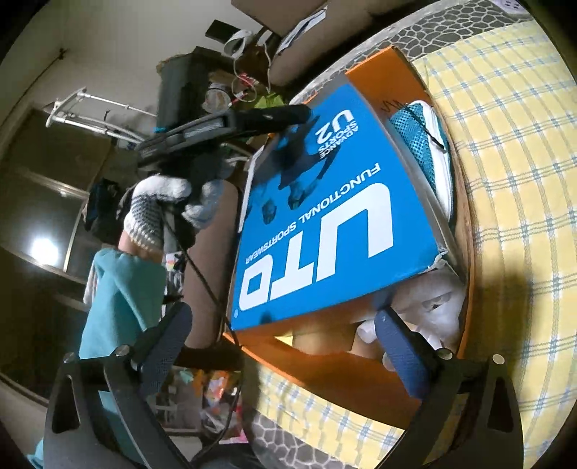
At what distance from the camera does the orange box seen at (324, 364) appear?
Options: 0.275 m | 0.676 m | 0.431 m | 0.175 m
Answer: 0.175 m
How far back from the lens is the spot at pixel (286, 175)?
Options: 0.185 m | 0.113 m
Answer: 0.185 m
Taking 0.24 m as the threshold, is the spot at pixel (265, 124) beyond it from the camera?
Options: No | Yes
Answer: No
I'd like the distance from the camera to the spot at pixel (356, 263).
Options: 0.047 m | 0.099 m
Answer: 0.099 m
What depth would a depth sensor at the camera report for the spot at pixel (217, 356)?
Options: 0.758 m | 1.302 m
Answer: 0.758 m
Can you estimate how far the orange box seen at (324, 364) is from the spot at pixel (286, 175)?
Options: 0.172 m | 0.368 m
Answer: 0.172 m
